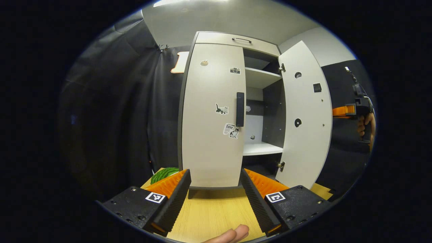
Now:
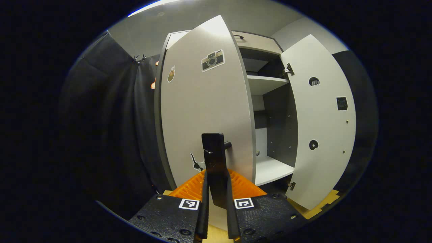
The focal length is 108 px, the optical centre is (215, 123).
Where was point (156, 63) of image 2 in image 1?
[178, 53]
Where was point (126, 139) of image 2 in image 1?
[140, 111]
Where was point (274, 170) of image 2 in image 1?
[264, 149]
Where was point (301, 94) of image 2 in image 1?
[289, 84]
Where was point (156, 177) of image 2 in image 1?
[158, 152]
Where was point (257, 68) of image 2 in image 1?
[262, 67]
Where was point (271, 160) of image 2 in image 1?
[264, 144]
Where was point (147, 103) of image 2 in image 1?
[166, 85]
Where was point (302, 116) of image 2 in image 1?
[289, 101]
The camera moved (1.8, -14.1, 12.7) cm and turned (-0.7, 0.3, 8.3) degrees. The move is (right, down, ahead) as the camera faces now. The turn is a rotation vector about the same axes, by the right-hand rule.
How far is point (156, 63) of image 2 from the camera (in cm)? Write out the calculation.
Same point in image 1: (178, 53)
Lens distortion: too large to triangulate
Depth by eye ~ 60.5 cm
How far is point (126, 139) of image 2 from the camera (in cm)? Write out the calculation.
Same point in image 1: (140, 111)
Lens distortion: too large to triangulate
Depth by eye ~ 52.3 cm
